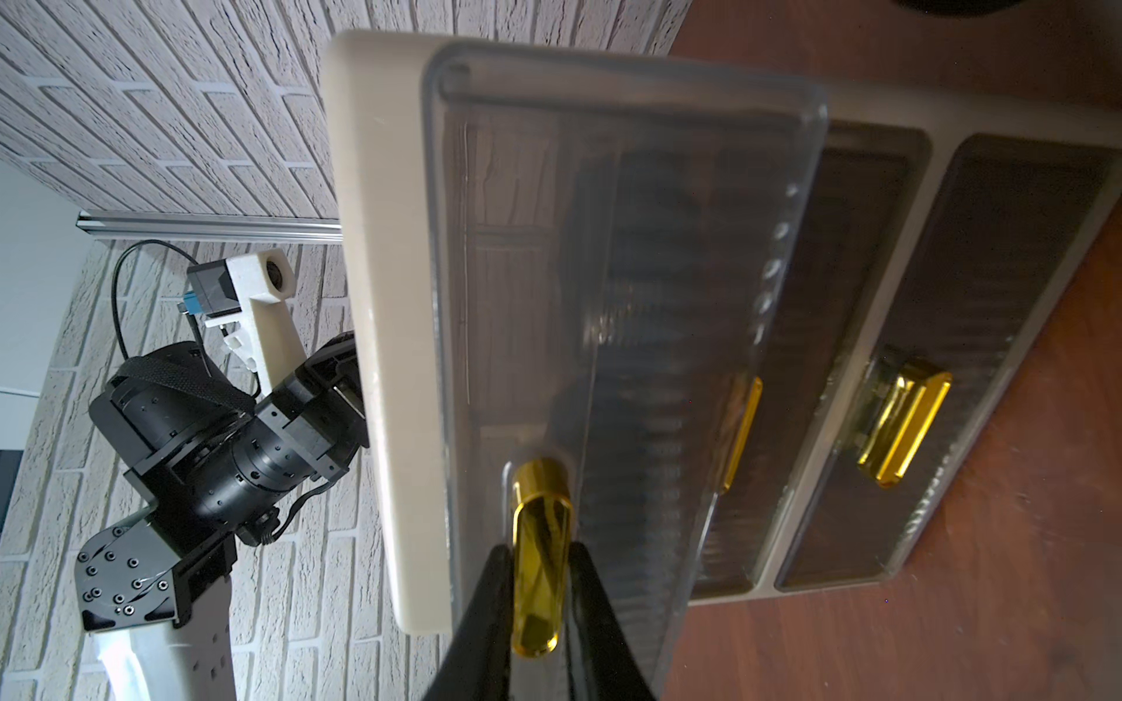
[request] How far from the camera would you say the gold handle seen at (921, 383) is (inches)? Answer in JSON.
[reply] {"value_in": 5.5}
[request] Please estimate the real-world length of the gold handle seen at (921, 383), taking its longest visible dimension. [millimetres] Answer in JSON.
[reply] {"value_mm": 46}
